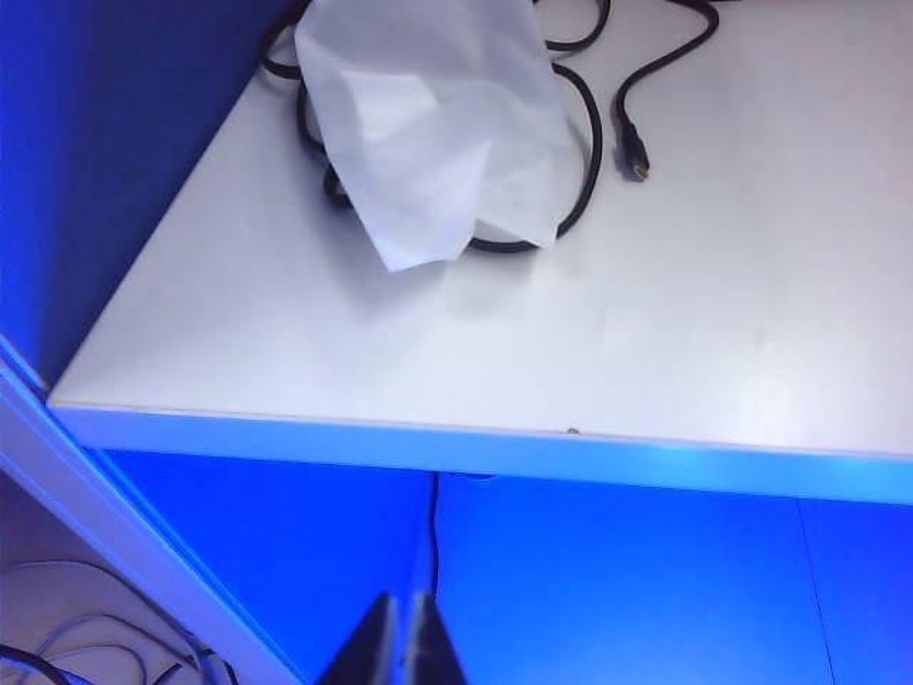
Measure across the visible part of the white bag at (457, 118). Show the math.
Physical span: about 10.1 cm
Edges: (321, 141), (561, 102)
Span in the image = sqrt((561 - 321)^2 + (141 - 102)^2) = 243 px
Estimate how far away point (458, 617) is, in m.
0.889
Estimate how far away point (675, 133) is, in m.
0.293
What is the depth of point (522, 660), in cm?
84.7
